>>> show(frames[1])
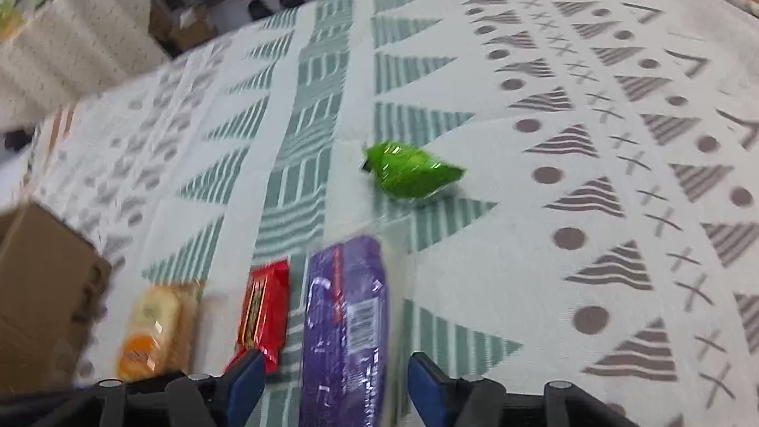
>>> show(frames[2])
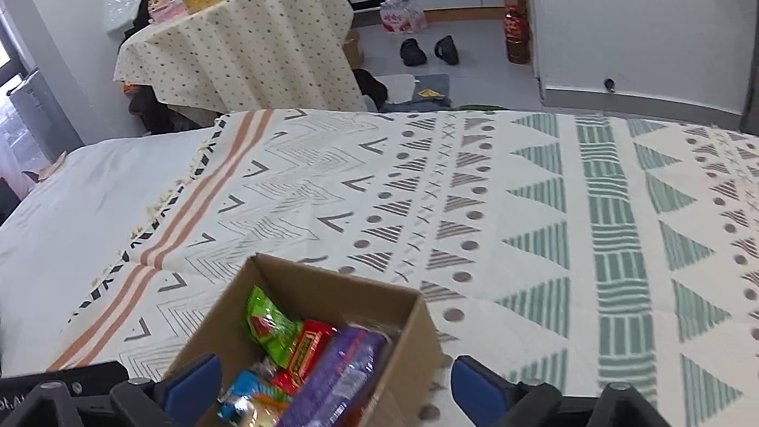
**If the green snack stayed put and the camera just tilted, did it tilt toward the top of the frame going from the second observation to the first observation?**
No.

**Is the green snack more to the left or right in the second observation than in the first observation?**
Left.

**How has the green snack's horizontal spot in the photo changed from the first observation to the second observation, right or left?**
Left.

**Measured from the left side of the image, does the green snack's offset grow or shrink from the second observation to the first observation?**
Grow.

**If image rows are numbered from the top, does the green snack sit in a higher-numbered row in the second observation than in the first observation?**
Yes.

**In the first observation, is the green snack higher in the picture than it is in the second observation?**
Yes.

